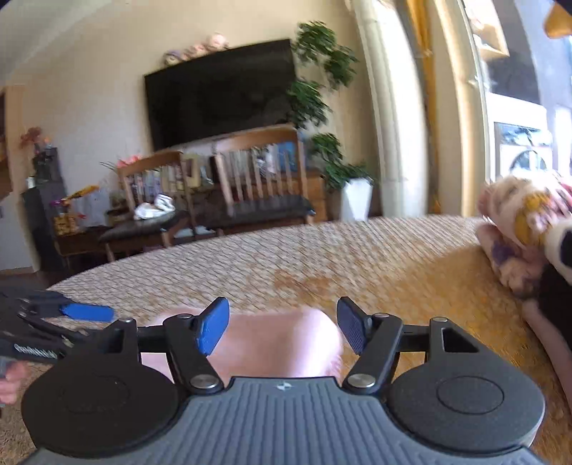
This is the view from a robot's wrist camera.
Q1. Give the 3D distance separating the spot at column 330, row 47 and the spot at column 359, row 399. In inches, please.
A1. 72.0 inches

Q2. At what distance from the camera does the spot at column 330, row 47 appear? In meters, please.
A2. 1.361 meters

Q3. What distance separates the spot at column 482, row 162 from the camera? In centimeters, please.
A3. 112.7 centimeters

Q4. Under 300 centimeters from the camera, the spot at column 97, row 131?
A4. yep

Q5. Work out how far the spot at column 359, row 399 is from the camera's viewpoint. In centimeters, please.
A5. 5.0 centimeters

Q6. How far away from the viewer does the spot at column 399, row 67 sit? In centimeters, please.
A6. 125.8 centimeters

